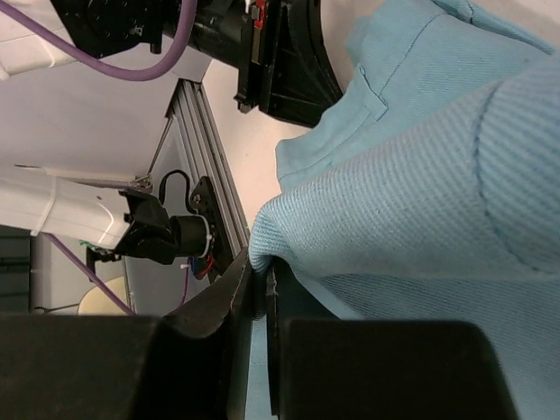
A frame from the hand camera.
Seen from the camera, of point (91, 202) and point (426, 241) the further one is point (91, 202).
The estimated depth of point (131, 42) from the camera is 29.2 cm.
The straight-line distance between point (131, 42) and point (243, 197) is 24.3 cm.
